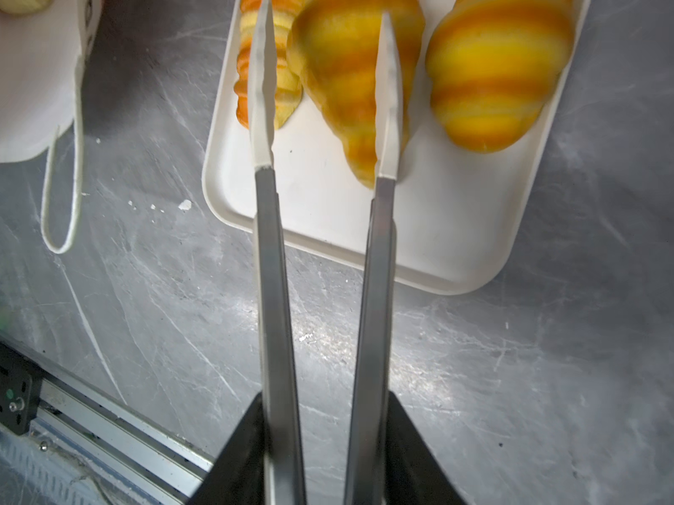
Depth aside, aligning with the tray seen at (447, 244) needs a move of 8 cm to the right and 0 cm up.
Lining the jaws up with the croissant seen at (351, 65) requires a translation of 2 cm to the right and 10 cm up.
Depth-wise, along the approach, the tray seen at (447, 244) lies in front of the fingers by 10 cm.
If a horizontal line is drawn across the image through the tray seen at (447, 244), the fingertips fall below it.
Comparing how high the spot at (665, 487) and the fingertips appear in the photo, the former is lower.
